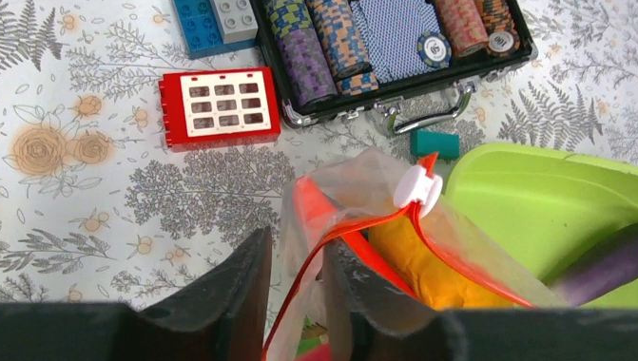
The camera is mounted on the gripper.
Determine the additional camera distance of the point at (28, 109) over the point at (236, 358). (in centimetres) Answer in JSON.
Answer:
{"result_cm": 26.5}
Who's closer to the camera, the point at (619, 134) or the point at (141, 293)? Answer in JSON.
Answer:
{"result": "point at (141, 293)"}
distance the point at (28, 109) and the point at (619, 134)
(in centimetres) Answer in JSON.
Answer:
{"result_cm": 65.9}
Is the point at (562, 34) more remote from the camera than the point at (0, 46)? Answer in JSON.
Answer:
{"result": true}
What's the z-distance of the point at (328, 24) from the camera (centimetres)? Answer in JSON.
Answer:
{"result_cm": 38.9}
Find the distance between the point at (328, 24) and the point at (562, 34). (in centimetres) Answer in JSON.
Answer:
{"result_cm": 33.4}
